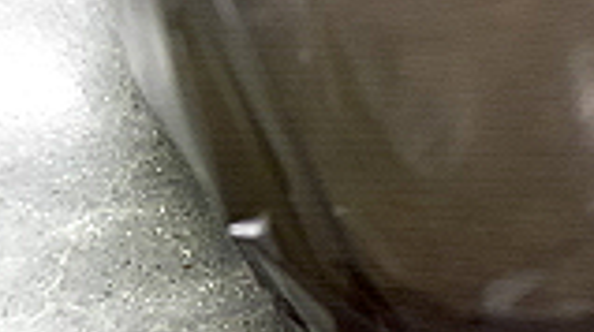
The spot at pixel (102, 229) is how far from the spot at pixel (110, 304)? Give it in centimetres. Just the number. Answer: 4.7
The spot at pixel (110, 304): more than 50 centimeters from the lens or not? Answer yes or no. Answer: no
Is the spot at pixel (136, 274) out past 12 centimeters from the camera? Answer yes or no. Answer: yes
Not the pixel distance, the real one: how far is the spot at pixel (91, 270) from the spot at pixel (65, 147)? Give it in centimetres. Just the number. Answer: 8.0
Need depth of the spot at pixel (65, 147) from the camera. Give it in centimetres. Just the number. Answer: 21.3
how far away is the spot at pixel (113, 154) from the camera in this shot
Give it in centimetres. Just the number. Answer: 22.5
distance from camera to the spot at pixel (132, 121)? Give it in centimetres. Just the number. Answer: 23.1
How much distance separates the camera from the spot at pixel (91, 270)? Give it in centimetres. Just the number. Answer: 21.0
